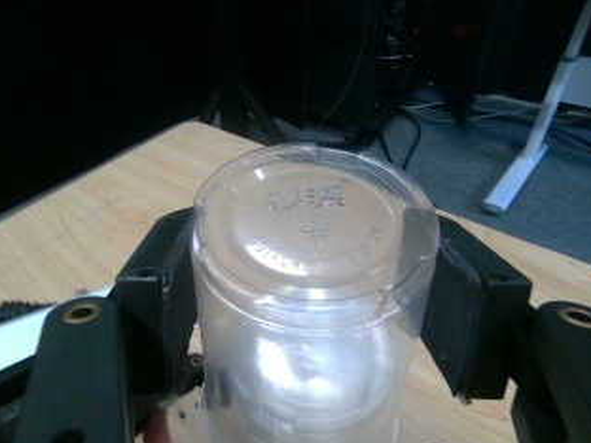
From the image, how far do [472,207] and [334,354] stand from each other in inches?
57.81

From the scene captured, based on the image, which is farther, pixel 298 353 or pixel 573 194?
pixel 573 194

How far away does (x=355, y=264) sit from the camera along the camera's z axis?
0.261ft

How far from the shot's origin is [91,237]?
42.0 cm

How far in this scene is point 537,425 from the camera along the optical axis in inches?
2.68

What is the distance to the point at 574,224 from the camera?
4.435ft

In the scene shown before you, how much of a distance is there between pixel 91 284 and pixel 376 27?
4.382ft

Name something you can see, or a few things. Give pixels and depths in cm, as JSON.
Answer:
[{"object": "inverted top cup", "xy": [315, 241], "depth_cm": 8.4}]

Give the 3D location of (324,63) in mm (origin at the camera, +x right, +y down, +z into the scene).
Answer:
(103, -573, 1501)

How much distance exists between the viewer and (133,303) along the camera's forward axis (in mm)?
70

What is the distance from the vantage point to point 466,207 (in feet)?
4.681

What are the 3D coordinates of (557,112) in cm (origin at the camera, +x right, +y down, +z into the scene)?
(110.5, -46.2, 183.3)

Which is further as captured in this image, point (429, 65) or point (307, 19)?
point (429, 65)

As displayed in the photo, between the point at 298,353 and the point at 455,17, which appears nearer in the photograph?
the point at 298,353

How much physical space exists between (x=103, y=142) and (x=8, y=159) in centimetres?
28.1

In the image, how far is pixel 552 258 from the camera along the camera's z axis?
0.397 m

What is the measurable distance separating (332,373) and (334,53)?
1519 mm

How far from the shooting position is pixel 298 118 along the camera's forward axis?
1656 millimetres
